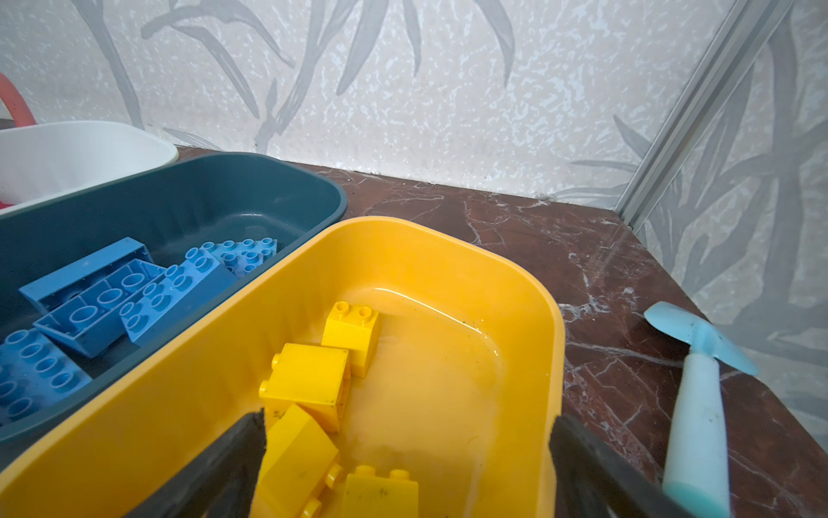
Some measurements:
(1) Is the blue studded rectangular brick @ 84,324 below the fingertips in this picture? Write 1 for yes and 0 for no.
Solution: 0
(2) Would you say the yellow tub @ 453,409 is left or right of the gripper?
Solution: right
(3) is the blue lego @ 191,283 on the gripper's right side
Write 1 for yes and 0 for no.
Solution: 0
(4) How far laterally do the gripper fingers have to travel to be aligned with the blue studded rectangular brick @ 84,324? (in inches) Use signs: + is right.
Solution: -7.5
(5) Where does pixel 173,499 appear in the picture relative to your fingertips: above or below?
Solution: below
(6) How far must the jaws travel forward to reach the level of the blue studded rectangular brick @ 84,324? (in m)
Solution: 0.082
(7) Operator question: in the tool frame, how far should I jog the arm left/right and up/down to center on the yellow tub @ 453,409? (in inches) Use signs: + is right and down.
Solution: 1.3, 2.9
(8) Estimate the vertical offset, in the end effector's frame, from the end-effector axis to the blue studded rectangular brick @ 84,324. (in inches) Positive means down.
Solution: 0.9
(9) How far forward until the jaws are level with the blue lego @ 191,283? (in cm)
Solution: 10.7
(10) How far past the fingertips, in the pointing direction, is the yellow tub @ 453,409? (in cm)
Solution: 6.4
